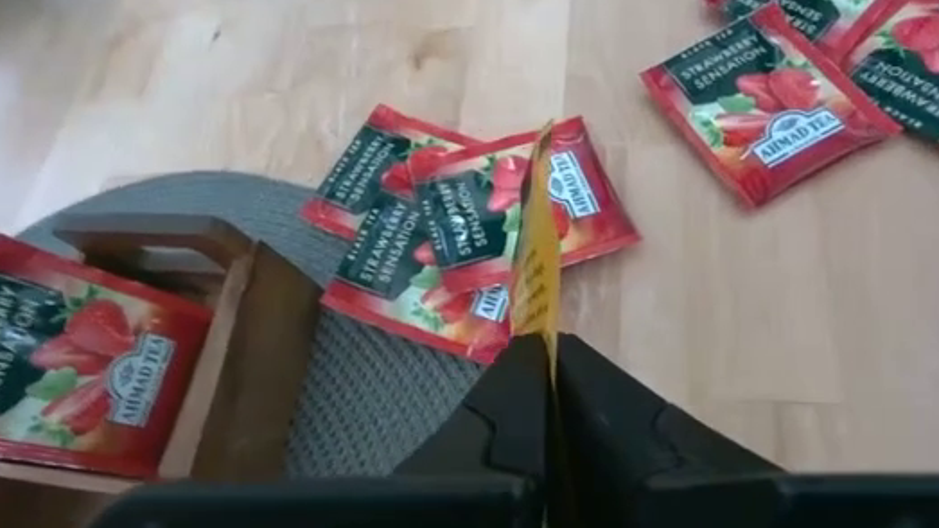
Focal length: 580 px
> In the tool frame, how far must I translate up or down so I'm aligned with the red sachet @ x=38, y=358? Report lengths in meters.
Down 0.043m
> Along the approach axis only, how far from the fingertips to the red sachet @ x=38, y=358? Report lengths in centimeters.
6.7cm
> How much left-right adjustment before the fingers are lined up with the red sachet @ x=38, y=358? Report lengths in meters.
Left 0.156m
